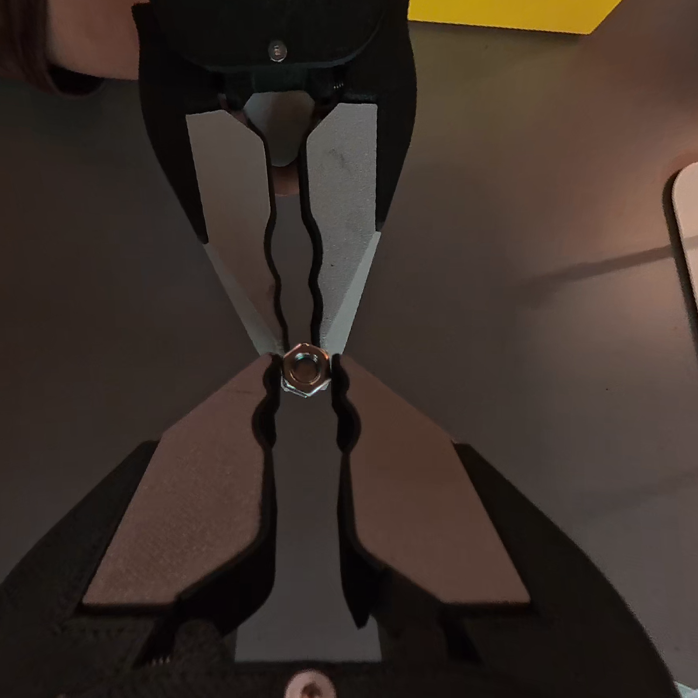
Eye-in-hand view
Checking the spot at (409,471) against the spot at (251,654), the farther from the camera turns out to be the spot at (251,654).
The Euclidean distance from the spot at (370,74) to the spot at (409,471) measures 13.5 centimetres.
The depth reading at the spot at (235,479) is 8.1 centimetres.
